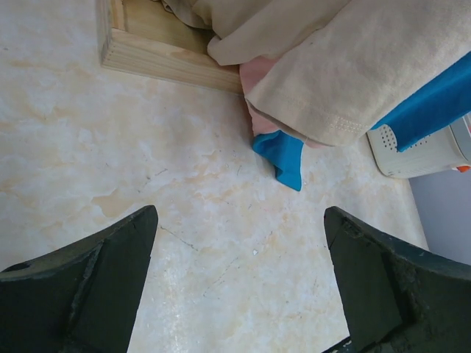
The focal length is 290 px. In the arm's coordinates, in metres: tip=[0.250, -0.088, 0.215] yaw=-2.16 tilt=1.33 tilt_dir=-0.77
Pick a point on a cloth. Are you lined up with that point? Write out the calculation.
Cloth: at (442, 101)
Spot straight below the gripper: (132, 256)
Error right in the picture ≈ 0.210 m
Error up in the picture ≈ 0.138 m
Picture right, in the arm's axes = (cos(yaw), sin(yaw)) = (cos(-2.16), sin(-2.16)) = (-0.556, -0.831)
Picture up, in the arm's axes = (-sin(yaw), cos(yaw)) = (0.831, -0.556)
Move = error right × picture right + error up × picture up = 0.210 × (-0.556, -0.831) + 0.138 × (0.831, -0.556) = (-0.002, -0.251) m
Goal = tip + move = (0.250, -0.088) + (-0.002, -0.251) = (0.248, -0.339) m
Length of the move = √((-0.002)² + (-0.251)²) = 0.251 m
Lined up (within 0.02 m)? 0.251 ≥ 0.02, so no
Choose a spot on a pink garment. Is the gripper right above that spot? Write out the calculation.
Pink garment: at (254, 70)
Spot straight below the gripper: (132, 256)
Error right in the picture ≈ 0.092 m
Error up in the picture ≈ 0.229 m
Picture right, in the arm's axes = (cos(yaw), sin(yaw)) = (cos(-2.16), sin(-2.16)) = (-0.556, -0.831)
Picture up, in the arm's axes = (-sin(yaw), cos(yaw)) = (0.831, -0.556)
Move = error right × picture right + error up × picture up = 0.092 × (-0.556, -0.831) + 0.229 × (0.831, -0.556) = (0.139, -0.204) m
Goal = tip + move = (0.250, -0.088) + (0.139, -0.204) = (0.389, -0.292) m
Length of the move = √(0.139² + (-0.204)²) = 0.247 m
Lined up (within 0.02 m)? 0.247 ≥ 0.02, so no
